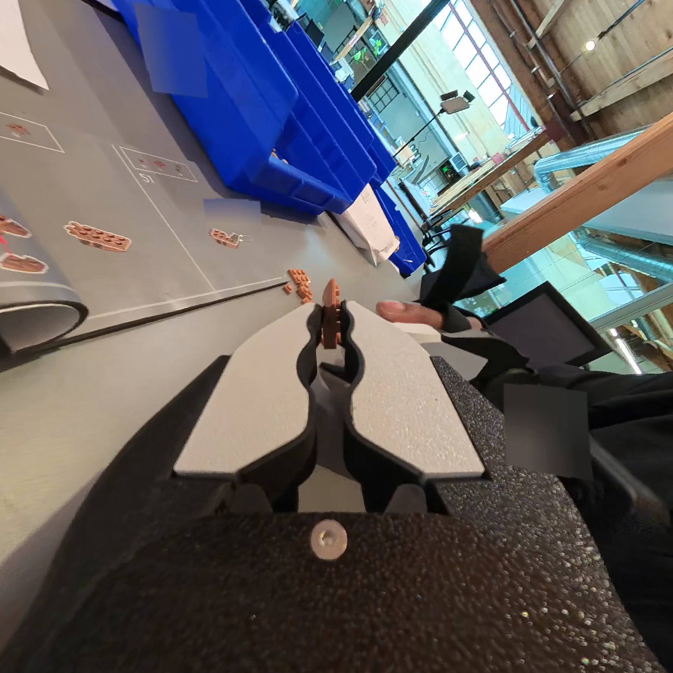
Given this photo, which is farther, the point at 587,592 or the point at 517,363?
the point at 517,363

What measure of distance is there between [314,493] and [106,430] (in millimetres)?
112

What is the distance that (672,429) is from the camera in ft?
0.850

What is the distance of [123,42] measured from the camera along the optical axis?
0.276 metres

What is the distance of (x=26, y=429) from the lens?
101mm

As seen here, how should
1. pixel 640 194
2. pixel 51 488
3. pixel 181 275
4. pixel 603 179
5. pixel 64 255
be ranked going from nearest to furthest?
pixel 51 488
pixel 64 255
pixel 181 275
pixel 603 179
pixel 640 194

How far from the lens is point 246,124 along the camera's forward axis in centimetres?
25.3

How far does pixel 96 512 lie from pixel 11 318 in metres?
0.096

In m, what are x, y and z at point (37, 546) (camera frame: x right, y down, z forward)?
(-0.088, 0.061, 0.090)

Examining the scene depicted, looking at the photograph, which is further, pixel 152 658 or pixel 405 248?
pixel 405 248

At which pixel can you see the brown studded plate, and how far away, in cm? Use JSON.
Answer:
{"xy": [330, 313], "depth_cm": 13.7}

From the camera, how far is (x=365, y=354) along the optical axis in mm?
95

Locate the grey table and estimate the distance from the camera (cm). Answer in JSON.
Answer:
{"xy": [86, 393], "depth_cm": 11.8}

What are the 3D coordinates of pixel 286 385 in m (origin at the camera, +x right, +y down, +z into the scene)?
(-0.014, 0.013, 0.084)

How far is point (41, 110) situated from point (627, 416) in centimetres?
50.4

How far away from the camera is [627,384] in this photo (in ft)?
1.084

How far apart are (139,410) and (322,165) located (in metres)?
0.414

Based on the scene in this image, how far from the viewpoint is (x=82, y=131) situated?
0.599ft

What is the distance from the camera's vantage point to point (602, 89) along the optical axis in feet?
13.088
